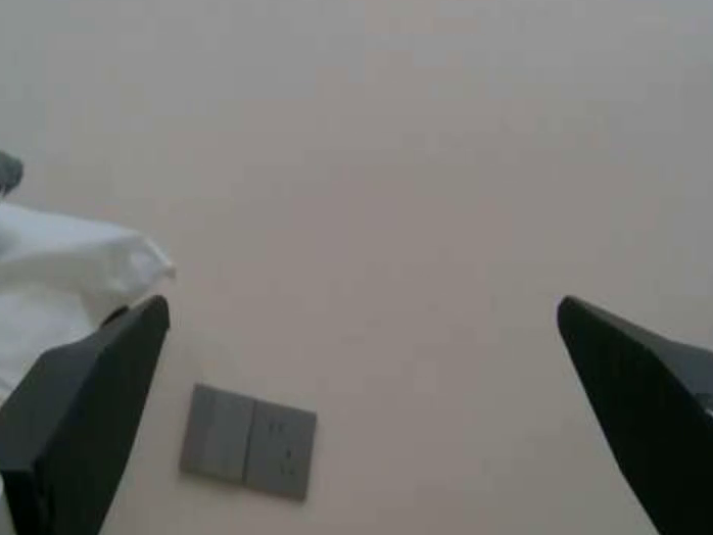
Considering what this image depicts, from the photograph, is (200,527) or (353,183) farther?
(353,183)

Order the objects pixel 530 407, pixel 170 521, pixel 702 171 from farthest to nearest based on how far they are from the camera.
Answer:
pixel 702 171, pixel 530 407, pixel 170 521

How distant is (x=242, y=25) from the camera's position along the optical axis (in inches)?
32.09

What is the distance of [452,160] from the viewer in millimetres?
794

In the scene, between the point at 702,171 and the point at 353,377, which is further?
the point at 702,171

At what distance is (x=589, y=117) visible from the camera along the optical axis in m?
0.840

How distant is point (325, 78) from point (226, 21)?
17.8 centimetres

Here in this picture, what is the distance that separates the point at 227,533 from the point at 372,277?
32.7 centimetres

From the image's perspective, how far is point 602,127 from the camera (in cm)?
83.7

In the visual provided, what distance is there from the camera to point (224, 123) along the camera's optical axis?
0.769 meters

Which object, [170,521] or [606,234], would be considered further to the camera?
[606,234]

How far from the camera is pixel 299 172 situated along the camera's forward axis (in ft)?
2.497

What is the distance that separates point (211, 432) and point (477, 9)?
2.193ft

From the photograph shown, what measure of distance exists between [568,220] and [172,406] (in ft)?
2.017

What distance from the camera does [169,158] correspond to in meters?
0.744

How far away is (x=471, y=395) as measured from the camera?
697 millimetres

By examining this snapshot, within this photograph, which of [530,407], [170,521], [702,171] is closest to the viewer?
[170,521]

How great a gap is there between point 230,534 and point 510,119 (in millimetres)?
625

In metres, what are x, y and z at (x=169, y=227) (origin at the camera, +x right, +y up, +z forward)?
(-0.277, 0.045, 0.719)

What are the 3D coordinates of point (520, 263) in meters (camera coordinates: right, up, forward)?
(0.239, 0.003, 0.759)

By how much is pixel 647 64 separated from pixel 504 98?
254 millimetres

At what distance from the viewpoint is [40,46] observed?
2.506 feet

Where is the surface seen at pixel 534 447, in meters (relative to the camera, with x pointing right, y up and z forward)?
(0.238, -0.183, 0.684)
